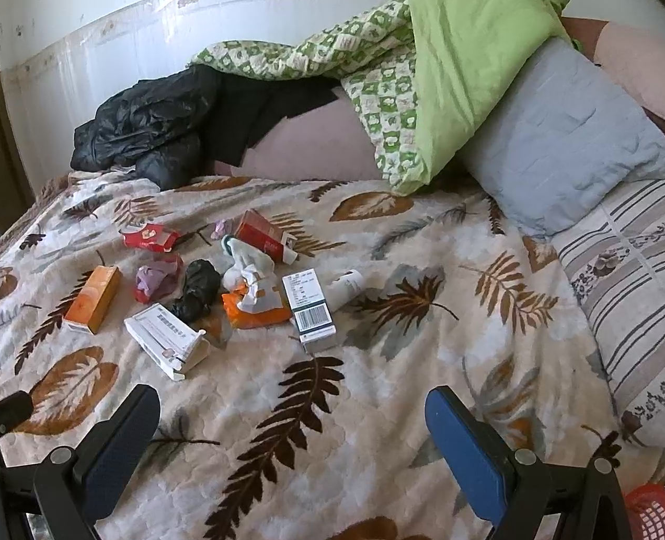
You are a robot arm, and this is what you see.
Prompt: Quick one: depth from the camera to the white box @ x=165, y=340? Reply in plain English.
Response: The depth is 299 mm.

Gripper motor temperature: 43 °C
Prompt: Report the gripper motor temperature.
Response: 43 °C

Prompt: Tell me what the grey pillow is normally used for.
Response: It is normally used to support the head or back while someone rests.

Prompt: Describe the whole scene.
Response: A bed or couch is covered with a leaf-patterned spread, with small boxes, crumpled wrappers and a white bottle scattered on it. Behind them are a dark jacket, a green quilt and some pillows. Two gripper fingers reach in from the bottom of the view.

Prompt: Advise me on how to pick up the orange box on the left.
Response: Grip it gently by its narrow sides so that the thin box doesn't get crushed.

